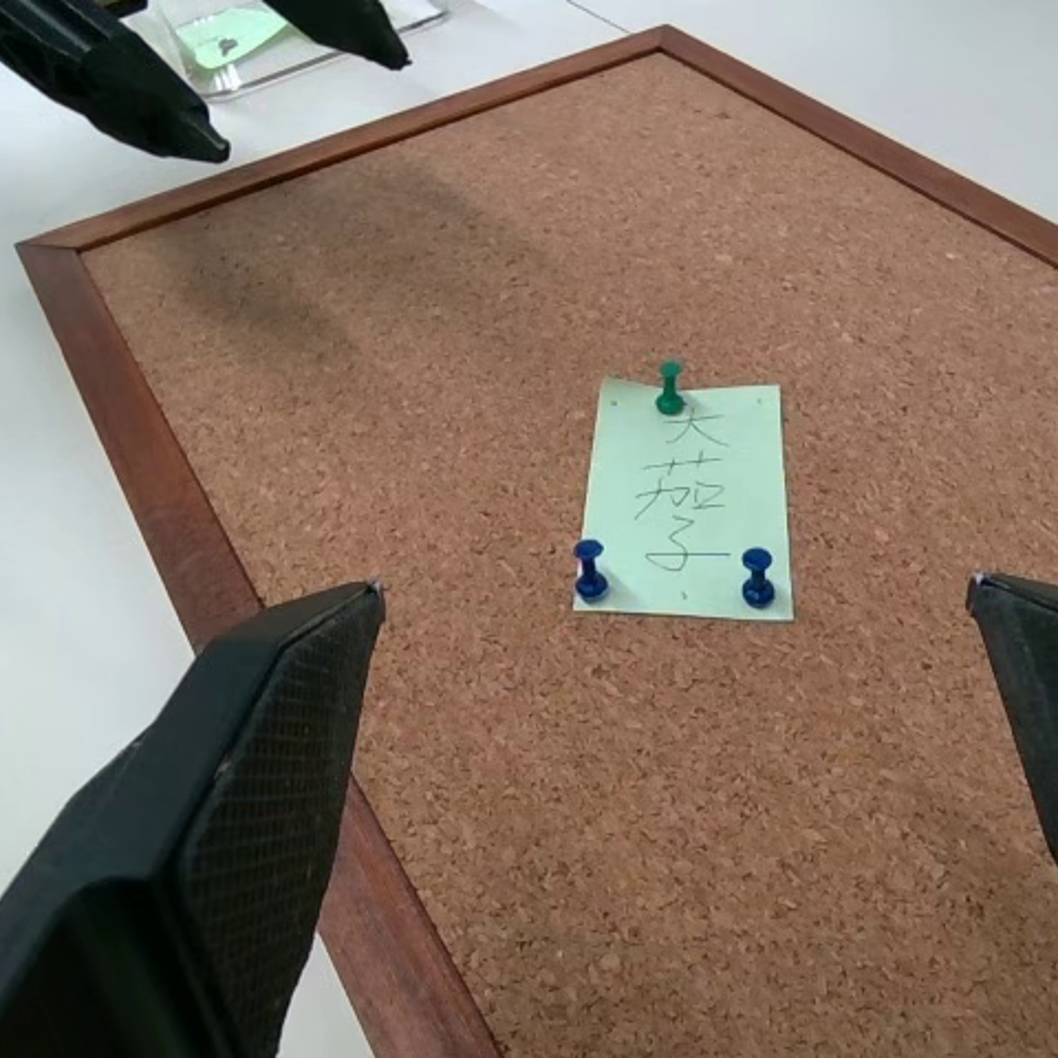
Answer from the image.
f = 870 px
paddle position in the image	Not in view
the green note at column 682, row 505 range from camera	8.5 inches
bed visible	NO
